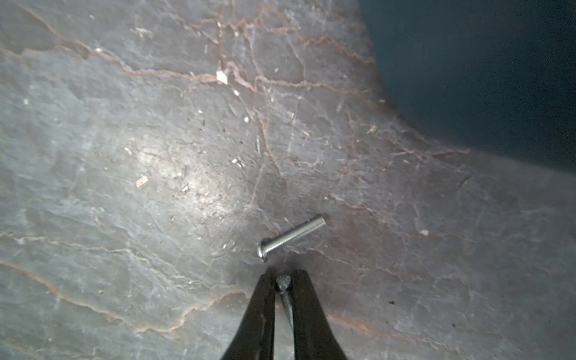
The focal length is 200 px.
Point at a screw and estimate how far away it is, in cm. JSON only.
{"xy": [304, 229], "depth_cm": 9.5}
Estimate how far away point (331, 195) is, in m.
0.093
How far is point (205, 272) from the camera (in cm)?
10.0
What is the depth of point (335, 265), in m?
0.100
